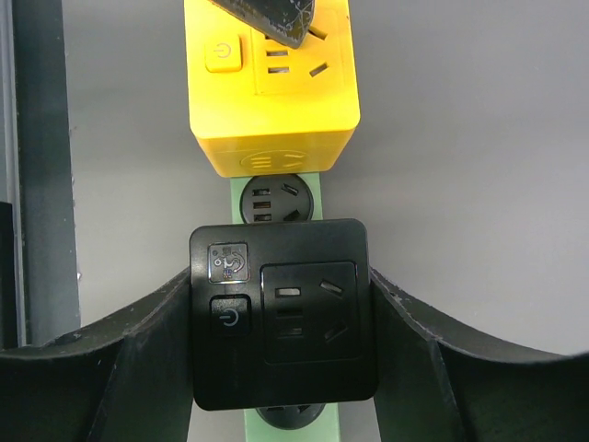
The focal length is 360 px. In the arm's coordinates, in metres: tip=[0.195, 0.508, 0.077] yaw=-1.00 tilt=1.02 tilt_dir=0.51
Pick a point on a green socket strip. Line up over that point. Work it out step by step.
Green socket strip: at (273, 198)
Going straight down, the gripper lands at: (285, 273)
Gap right in the picture ≈ -0.004 m
Gap up in the picture ≈ 0.036 m
Picture right, in the arm's axes = (cos(yaw), sin(yaw)) = (cos(-1.00), sin(-1.00)) = (0.540, -0.841)
Picture up, in the arm's axes = (-sin(yaw), cos(yaw)) = (0.841, 0.540)
Move = gap right * picture right + gap up * picture up = -0.004 * (0.540, -0.841) + 0.036 * (0.841, 0.540) = (0.028, 0.023) m
Target = tip + move = (0.195, 0.508) + (0.028, 0.023) = (0.223, 0.531) m
Distance to move = sqrt(0.028^2 + 0.023^2) = 0.036 m
Lined up before moving (within 0.02 m)? 0.036 >= 0.02, so no
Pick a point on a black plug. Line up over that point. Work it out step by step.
Black plug: at (281, 313)
Going straight down, the gripper lands at: (285, 273)
Gap right in the picture ≈ -0.005 m
Gap up in the picture ≈ -0.013 m
Picture right, in the arm's axes = (cos(yaw), sin(yaw)) = (cos(-1.00), sin(-1.00)) = (0.540, -0.841)
Picture up, in the arm's axes = (-sin(yaw), cos(yaw)) = (0.841, 0.540)
Move = gap right * picture right + gap up * picture up = -0.005 * (0.540, -0.841) + (-0.013) * (0.841, 0.540) = (-0.014, -0.003) m
Target = tip + move = (0.195, 0.508) + (-0.014, -0.003) = (0.181, 0.505) m
Distance to move = sqrt((-0.014)^2 + (-0.003)^2) = 0.014 m
Lined up before moving (within 0.02 m)? 0.014 < 0.02, so yes
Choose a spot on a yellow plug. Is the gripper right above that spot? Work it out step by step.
Yellow plug: at (271, 87)
Going straight down, the gripper lands at: (285, 273)
Gap right in the picture ≈ -0.009 m
Gap up in the picture ≈ 0.063 m
Picture right, in the arm's axes = (cos(yaw), sin(yaw)) = (cos(-1.00), sin(-1.00)) = (0.540, -0.841)
Picture up, in the arm's axes = (-sin(yaw), cos(yaw)) = (0.841, 0.540)
Move = gap right * picture right + gap up * picture up = -0.009 * (0.540, -0.841) + 0.063 * (0.841, 0.540) = (0.048, 0.042) m
Target = tip + move = (0.195, 0.508) + (0.048, 0.042) = (0.243, 0.550) m
Distance to move = sqrt(0.048^2 + 0.042^2) = 0.064 m
Lined up (within 0.02 m)? 0.064 >= 0.02, so no
